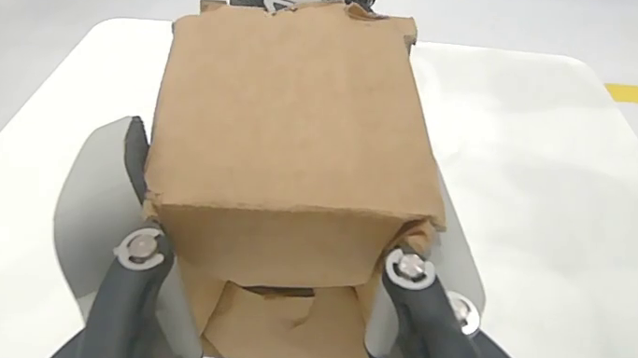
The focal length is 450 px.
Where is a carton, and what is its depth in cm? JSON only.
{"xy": [290, 126], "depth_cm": 10.6}
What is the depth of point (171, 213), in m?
0.096
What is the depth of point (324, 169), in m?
0.100
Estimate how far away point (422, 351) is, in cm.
7.6
